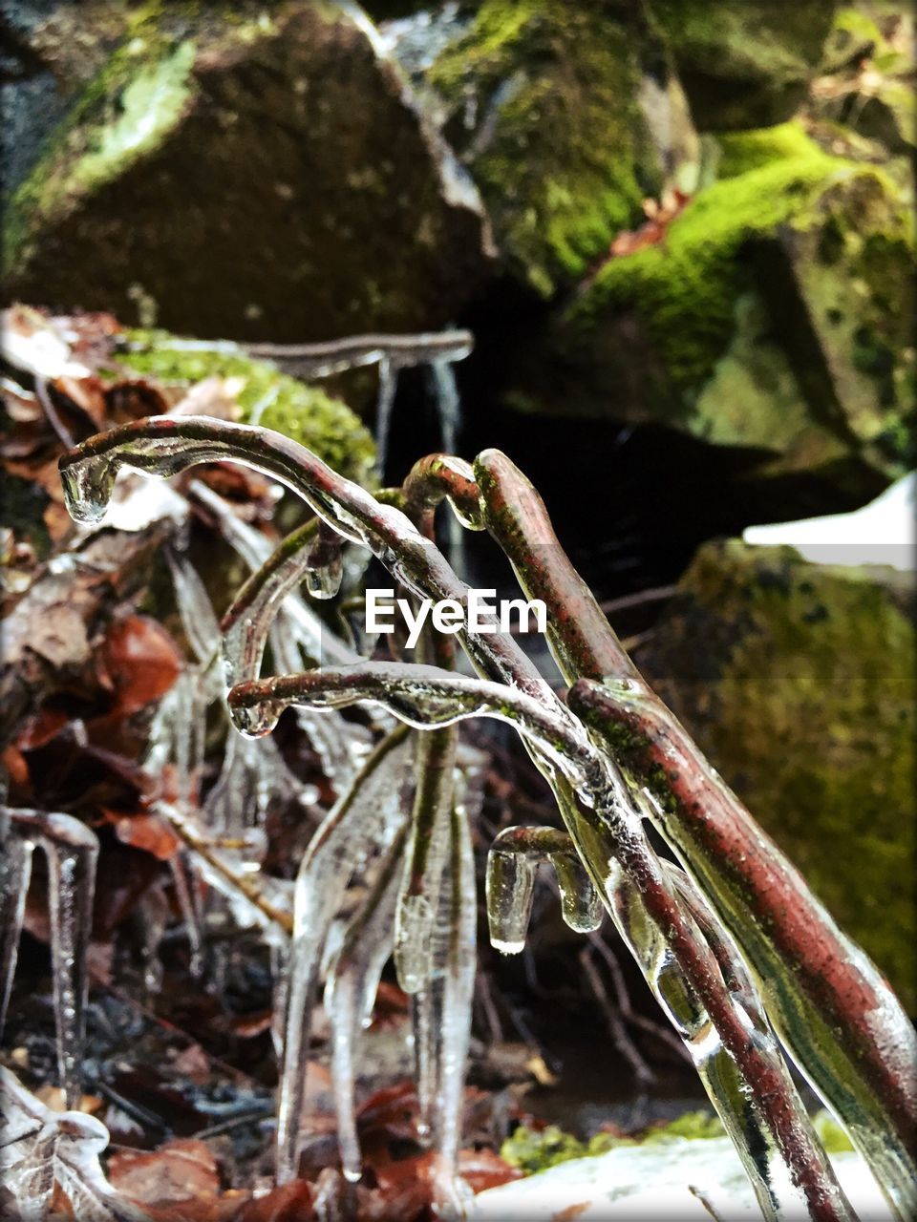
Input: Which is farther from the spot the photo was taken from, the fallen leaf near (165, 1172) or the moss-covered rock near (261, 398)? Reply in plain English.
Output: Of the pair the fallen leaf near (165, 1172) and the moss-covered rock near (261, 398), the one farther out is the moss-covered rock.
